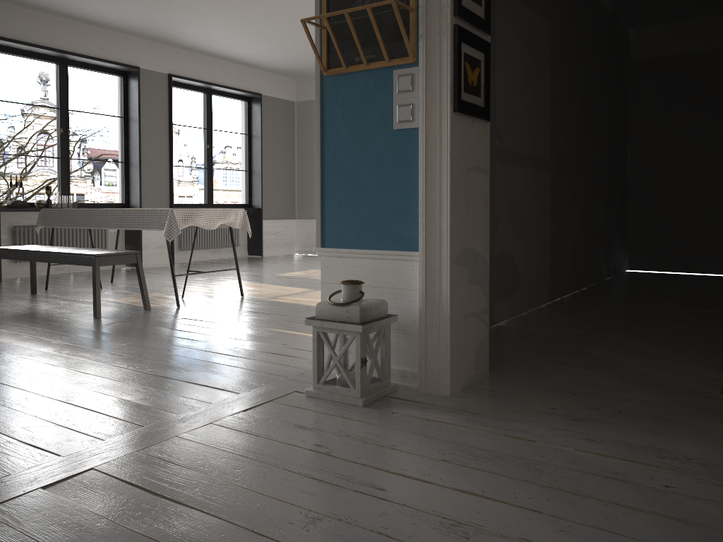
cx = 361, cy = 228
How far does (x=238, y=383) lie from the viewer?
110 inches

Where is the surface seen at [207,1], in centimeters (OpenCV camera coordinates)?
(-165, -243, 666)

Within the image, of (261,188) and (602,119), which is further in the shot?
(261,188)

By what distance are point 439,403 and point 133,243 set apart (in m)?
6.63

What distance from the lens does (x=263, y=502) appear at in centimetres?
167

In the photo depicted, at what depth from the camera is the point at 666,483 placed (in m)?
1.77

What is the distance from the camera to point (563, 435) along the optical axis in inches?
84.0

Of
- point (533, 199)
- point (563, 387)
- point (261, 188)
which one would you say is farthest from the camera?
point (261, 188)

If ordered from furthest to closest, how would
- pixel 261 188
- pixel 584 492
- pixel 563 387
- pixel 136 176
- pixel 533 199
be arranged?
pixel 261 188 → pixel 136 176 → pixel 533 199 → pixel 563 387 → pixel 584 492

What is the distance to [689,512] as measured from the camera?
160cm

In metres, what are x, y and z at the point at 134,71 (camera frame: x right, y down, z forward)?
(-2.95, -2.04, 8.12)

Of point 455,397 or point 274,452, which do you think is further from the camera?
point 455,397

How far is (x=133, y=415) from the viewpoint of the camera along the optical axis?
2361 mm

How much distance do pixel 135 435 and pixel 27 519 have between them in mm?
585

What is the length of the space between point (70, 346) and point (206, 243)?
5.85 m

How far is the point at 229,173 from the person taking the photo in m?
51.7

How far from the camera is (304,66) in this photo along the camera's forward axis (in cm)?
976

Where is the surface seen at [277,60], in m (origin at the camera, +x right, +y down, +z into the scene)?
(-1.25, -2.51, 9.34)

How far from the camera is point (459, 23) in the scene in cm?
261

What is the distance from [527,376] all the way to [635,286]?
3819mm

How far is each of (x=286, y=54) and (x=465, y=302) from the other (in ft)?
23.2

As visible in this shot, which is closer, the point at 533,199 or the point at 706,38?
the point at 533,199

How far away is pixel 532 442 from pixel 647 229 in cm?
640
